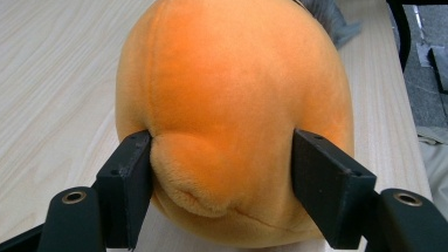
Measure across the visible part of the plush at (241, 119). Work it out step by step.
Actual span: about 10.2 cm
Edge pixels: (116, 119), (352, 119)
Span in the image = 352 - 116 = 236 px
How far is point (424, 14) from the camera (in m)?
1.31
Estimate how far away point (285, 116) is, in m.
0.09
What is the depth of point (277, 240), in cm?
9.8
